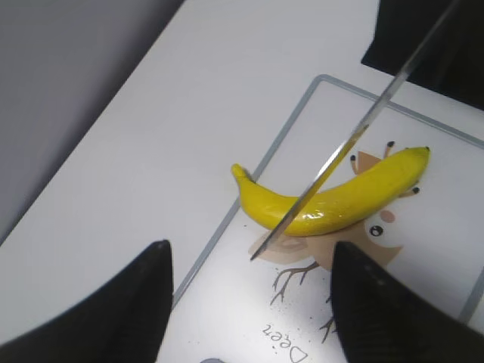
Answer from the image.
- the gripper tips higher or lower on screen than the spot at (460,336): higher
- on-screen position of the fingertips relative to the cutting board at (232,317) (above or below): above
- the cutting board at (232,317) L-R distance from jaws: left: 14 millimetres
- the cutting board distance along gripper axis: 174 millimetres
